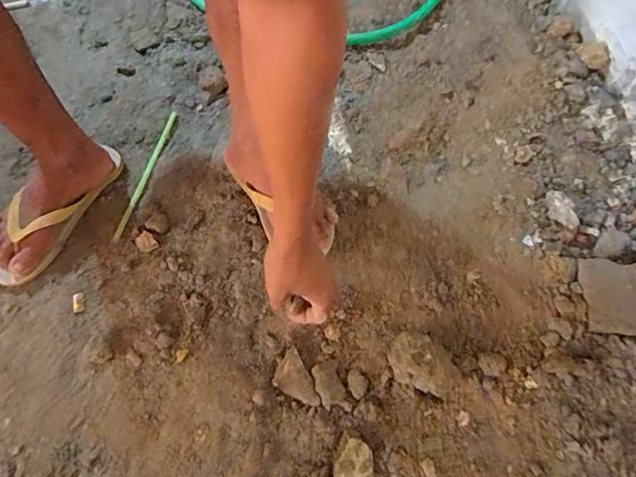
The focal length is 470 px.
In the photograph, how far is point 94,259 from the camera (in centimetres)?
65.7

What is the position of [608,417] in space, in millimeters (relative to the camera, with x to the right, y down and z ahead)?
(351, 216, 591)

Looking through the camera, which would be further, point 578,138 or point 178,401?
point 578,138

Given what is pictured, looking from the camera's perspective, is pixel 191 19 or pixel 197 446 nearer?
pixel 197 446

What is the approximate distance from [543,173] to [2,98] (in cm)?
74.7

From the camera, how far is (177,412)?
0.574 meters

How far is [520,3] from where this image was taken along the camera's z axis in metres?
0.908

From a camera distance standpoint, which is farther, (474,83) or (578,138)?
(474,83)

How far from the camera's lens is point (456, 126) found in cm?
79.8

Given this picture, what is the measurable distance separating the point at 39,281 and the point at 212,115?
1.213ft

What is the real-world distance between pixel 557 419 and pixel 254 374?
374mm

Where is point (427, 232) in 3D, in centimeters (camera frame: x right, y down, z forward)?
(16.3, -1.1, 70.3)

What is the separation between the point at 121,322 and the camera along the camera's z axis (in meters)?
0.615

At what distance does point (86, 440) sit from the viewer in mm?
565

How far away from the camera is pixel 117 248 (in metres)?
0.668

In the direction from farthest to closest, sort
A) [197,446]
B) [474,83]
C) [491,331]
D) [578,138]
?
[474,83]
[578,138]
[491,331]
[197,446]

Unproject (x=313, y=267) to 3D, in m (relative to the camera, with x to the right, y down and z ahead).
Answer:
(-0.005, 0.027, 0.462)

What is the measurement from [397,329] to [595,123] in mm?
481

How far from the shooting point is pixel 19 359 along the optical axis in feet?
1.948

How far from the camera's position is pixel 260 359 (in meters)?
0.601

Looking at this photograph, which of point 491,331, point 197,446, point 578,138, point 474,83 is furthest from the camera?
point 474,83

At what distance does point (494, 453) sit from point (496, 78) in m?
0.598

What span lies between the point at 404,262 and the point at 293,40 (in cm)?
43.6
